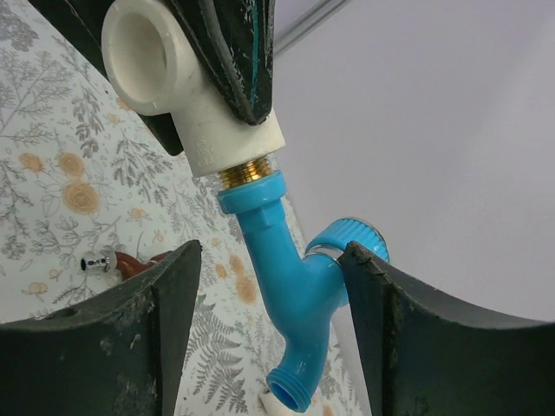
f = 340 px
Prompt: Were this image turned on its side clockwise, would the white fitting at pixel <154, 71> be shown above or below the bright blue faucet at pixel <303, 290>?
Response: Above.

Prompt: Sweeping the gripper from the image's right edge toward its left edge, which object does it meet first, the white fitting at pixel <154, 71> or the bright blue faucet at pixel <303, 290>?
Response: The bright blue faucet.

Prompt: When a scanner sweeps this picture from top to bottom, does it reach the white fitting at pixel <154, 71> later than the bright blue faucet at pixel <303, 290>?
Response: No.

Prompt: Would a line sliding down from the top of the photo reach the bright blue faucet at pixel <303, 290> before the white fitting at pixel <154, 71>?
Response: No.

